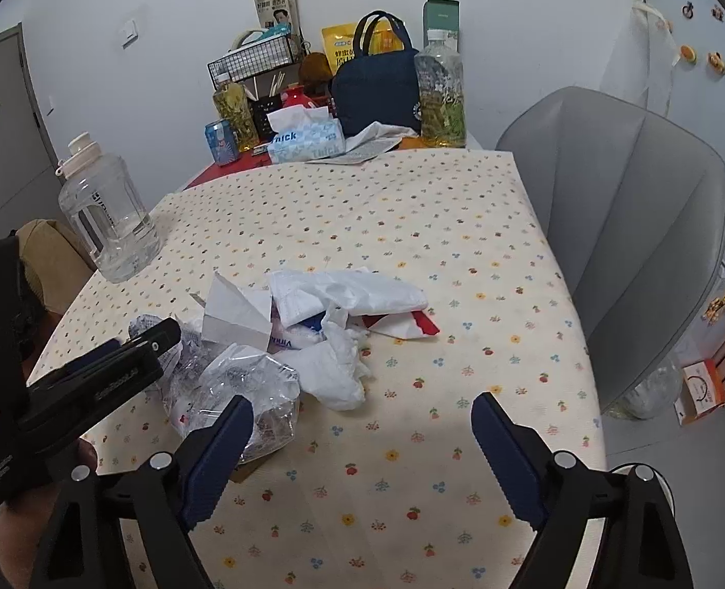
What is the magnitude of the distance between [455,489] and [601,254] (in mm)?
514

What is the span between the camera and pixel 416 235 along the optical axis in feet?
1.10

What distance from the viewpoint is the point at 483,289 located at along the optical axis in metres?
0.26

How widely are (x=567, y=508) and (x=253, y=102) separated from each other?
94.9 cm

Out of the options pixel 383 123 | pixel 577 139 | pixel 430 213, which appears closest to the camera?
pixel 430 213

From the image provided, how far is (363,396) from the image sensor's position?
0.16 metres

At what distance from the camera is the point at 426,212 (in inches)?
14.26

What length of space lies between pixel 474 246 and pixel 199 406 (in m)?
0.28

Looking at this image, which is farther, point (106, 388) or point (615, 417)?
point (615, 417)

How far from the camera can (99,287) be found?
0.38 meters

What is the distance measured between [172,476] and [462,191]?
421mm

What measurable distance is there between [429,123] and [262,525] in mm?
615

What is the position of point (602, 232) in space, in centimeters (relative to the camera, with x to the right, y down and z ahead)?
(42.9, -11.7, 43.9)

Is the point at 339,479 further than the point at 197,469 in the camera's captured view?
Yes

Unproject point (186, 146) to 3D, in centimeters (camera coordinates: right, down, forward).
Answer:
(-66.3, -57.1, 97.0)

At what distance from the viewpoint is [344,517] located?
147 millimetres

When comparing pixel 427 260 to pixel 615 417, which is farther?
pixel 615 417

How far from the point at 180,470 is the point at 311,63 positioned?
3.188 feet

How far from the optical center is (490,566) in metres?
0.11

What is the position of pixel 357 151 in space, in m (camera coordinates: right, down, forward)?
(-0.009, -0.268, 0.551)

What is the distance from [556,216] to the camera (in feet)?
1.69

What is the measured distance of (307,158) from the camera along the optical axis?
21.16 inches

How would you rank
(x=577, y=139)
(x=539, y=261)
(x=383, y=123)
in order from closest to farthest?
(x=539, y=261)
(x=577, y=139)
(x=383, y=123)
